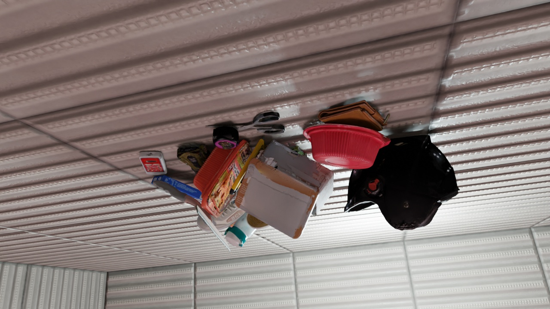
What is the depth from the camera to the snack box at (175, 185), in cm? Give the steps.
Opposite edges: (153, 177), (201, 195)
Physical size parallel to the image plane ≈ 14.7 cm
Size in the image = √((201 - 153)² + (195 - 177)²) = 51 px
Focal length ≈ 390 px
Depth = focal length · physical size / size in the image = 390 · 14.7 / 51 = 112.4 cm
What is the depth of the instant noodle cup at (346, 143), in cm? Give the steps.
Opposite edges: (303, 131), (388, 144)
Physical size parallel to the image plane ≈ 19.3 cm
Size in the image = √((388 - 303)² + (144 - 131)²) = 86 px
Depth = focal length · physical size / size in the image = 390 · 19.3 / 86 = 87.5 cm
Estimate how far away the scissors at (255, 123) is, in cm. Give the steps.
Opposite edges: (205, 126), (284, 126)
Physical size parallel to the image plane ≈ 17.2 cm
Size in the image = 284 - 205 = 79 px
Depth = focal length · physical size / size in the image = 390 · 17.2 / 79 = 84.9 cm
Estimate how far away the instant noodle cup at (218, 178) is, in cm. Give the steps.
Opposite edges: (244, 139), (209, 214)
Physical size parallel to the image plane ≈ 20.1 cm
Size in the image = √((244 - 209)² + (214 - 139)²) = 83 px
Depth = focal length · physical size / size in the image = 390 · 20.1 / 83 = 94.4 cm
